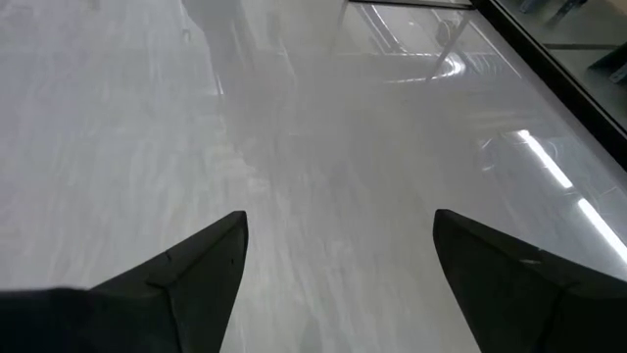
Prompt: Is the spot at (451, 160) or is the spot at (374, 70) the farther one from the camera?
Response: spot at (374, 70)

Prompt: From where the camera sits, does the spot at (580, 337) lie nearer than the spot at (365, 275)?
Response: Yes.

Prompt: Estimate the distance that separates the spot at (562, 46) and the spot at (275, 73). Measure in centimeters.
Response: 331

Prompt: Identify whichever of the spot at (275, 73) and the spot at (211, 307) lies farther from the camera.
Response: spot at (275, 73)

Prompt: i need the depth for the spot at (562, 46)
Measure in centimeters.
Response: 264

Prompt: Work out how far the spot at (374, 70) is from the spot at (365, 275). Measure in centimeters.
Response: 20

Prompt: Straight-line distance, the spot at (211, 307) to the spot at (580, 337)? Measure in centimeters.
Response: 8

